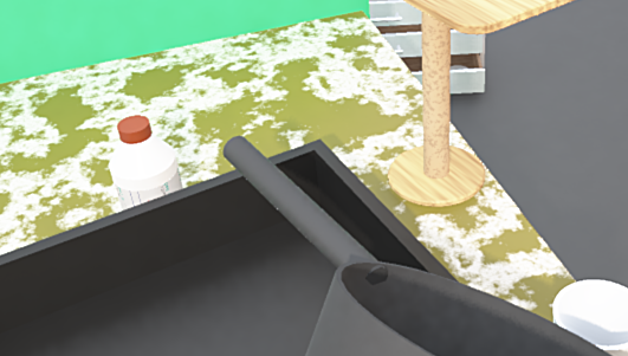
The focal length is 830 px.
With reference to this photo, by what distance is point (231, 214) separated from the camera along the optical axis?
0.810 metres

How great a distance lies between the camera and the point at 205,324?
74.3 cm

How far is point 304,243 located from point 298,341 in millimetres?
125

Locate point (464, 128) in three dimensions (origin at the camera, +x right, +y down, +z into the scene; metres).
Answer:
(0.381, -0.126, 2.102)

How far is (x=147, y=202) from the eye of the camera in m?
0.772

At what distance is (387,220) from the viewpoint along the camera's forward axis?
28.41 inches

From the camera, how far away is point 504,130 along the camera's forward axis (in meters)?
2.078

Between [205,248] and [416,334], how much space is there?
31.2cm

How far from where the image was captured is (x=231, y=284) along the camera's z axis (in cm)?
78.1

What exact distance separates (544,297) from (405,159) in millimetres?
238

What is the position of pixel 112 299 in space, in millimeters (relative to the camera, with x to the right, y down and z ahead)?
(-184, 112, 779)

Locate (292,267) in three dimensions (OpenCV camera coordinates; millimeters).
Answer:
(-20, 85, 791)

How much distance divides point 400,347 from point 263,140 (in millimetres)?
607

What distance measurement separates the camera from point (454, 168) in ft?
2.907

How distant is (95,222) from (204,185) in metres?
0.103

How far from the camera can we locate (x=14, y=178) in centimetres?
95.9

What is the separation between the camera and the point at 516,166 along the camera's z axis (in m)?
1.958
